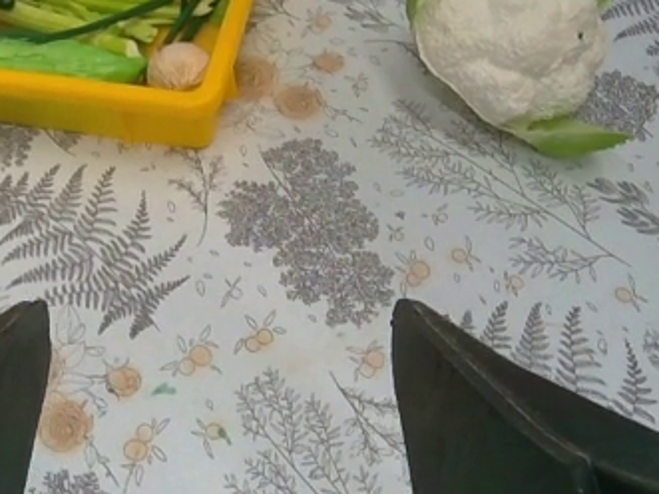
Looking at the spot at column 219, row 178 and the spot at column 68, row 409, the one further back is the spot at column 219, row 178.
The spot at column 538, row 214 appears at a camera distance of 472 millimeters.
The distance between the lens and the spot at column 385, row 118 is 507 millimeters.
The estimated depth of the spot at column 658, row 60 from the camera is 527 millimeters.
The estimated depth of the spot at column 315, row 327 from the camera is 437 millimeters.
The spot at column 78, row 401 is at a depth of 415 millimeters.
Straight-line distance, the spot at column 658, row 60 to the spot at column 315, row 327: 287 millimeters.
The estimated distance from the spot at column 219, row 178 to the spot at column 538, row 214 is 190 millimeters.
